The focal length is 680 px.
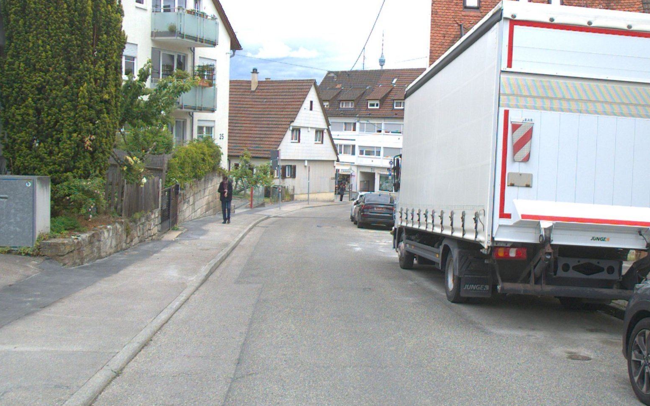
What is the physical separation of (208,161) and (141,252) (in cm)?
1320

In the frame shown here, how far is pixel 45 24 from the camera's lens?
39.5ft

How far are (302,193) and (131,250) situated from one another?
148 feet

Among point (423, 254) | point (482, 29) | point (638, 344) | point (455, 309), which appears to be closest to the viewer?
point (638, 344)

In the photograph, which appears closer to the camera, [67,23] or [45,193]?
[45,193]

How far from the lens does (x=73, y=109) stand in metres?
12.3

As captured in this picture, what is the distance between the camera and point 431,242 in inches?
495

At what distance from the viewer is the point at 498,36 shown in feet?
25.8

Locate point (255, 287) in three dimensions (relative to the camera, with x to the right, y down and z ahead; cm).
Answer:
(-111, 128, 1100)

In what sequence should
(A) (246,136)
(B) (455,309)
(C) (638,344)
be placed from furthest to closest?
(A) (246,136) → (B) (455,309) → (C) (638,344)

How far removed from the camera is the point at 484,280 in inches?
367

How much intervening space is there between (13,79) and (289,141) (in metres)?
45.3

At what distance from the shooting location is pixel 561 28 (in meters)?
7.59

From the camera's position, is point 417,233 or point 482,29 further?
point 417,233

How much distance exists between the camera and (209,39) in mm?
29683

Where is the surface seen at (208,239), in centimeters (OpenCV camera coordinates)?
(-309, 94, 1830)

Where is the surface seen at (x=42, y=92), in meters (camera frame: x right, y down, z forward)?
(-5.10, -1.91, 12.54)

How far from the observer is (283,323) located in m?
8.07

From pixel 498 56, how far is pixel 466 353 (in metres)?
3.32

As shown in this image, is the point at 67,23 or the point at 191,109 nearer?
the point at 67,23

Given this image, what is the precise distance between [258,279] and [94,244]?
3.03 m

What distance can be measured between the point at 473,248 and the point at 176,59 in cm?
2356

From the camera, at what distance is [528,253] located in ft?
24.9
